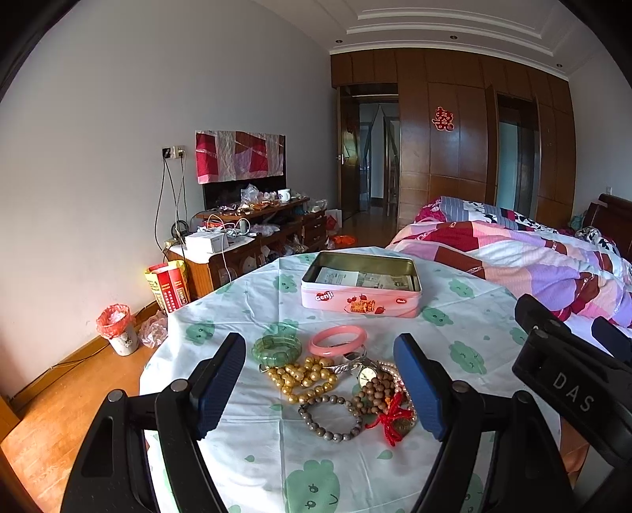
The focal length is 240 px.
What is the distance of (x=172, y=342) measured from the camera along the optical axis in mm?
299

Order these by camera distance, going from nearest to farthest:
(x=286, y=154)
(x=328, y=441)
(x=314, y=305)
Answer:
1. (x=328, y=441)
2. (x=314, y=305)
3. (x=286, y=154)

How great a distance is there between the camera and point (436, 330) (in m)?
0.337

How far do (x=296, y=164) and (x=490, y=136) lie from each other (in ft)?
8.186

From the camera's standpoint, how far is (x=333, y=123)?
3.030 m

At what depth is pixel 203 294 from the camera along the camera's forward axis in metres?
1.360

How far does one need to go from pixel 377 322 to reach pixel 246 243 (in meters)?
1.141

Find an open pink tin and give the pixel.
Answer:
(362, 284)

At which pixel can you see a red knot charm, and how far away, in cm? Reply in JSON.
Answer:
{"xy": [389, 418], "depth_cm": 18.1}

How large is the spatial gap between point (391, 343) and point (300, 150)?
8.609 feet

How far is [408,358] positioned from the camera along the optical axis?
0.097 metres

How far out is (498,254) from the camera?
2.332 ft

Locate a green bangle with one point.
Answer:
[277,349]

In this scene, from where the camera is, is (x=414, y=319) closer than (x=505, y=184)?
Yes

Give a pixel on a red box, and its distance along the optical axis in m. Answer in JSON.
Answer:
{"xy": [170, 284], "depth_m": 1.235}

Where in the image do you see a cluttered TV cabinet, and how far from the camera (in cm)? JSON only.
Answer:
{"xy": [253, 233], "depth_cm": 150.6}

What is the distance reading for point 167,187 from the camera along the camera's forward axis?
50.96 inches

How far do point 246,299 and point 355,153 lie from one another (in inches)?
154.21

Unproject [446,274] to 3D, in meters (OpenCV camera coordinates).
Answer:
(0.288, 0.004, 0.495)

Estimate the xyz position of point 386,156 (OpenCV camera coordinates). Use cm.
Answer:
(122.8, -208.6, 390.6)

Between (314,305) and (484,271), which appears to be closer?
(314,305)

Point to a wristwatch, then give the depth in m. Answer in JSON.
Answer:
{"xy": [367, 371], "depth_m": 0.249}

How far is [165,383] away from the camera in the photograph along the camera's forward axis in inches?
9.17
